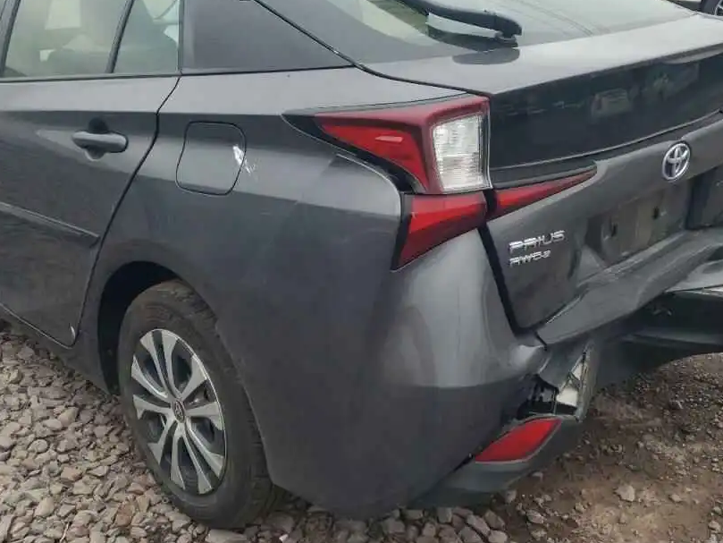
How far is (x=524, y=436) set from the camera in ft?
6.95

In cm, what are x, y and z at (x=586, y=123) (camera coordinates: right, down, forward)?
(54, -35, 214)

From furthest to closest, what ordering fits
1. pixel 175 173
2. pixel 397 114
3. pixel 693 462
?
pixel 693 462 > pixel 175 173 > pixel 397 114

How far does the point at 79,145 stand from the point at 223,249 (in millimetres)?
720

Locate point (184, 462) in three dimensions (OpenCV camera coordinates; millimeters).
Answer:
(-512, 548, 2623)

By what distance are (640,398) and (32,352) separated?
2363 mm

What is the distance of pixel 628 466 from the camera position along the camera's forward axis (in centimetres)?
291

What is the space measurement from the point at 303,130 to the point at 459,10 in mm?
572

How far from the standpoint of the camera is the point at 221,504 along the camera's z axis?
251 cm

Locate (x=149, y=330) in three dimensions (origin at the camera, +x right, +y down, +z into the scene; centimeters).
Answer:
(-60, 17, 254)

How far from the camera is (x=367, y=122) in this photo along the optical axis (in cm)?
193

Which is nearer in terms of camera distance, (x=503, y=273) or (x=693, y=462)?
(x=503, y=273)

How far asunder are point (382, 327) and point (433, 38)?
0.79 m

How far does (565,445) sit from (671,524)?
26.7 inches

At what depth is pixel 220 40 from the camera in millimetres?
2320

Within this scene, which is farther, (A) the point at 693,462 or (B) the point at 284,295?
(A) the point at 693,462

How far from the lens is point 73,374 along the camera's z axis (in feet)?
11.4

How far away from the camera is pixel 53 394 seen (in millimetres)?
3342

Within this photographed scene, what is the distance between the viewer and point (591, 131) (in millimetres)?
2148

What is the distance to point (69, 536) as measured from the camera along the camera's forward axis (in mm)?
2628

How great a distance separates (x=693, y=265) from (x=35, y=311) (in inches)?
83.0

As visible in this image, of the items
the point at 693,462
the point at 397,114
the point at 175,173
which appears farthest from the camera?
the point at 693,462
